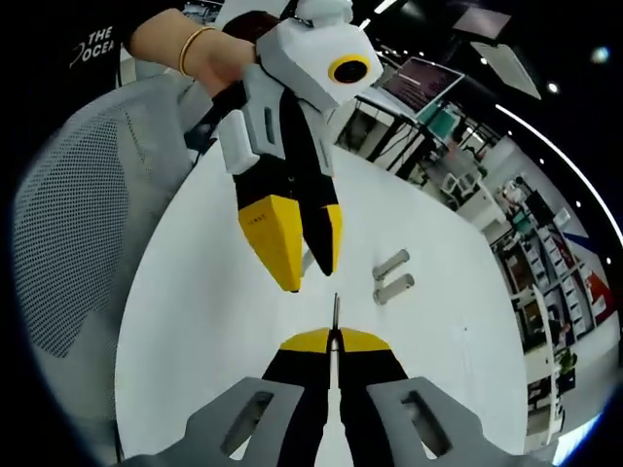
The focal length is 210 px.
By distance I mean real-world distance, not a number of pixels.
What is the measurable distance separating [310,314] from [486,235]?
4.015 m

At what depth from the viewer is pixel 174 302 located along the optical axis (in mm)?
164

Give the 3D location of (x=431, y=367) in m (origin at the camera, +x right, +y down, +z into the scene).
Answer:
(0.177, 0.213, 0.256)

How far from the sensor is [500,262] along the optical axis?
307.1 cm

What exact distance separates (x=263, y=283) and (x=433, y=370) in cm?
30.3

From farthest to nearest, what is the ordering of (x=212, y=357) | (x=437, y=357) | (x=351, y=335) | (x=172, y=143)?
(x=437, y=357) > (x=172, y=143) > (x=212, y=357) > (x=351, y=335)

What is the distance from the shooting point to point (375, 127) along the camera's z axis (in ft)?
6.584

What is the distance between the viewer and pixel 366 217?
39.6 centimetres

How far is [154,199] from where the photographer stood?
0.709 ft

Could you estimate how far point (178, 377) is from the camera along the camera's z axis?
0.123m

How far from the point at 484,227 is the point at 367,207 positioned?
11.701 ft

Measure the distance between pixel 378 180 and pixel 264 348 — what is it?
0.478m

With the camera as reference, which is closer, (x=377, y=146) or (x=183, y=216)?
(x=183, y=216)

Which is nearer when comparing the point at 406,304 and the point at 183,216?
the point at 183,216

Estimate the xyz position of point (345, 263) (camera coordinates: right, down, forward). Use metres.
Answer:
(0.031, 0.037, 0.304)

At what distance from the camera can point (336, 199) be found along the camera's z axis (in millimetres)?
143

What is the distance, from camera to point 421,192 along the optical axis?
2.132 ft
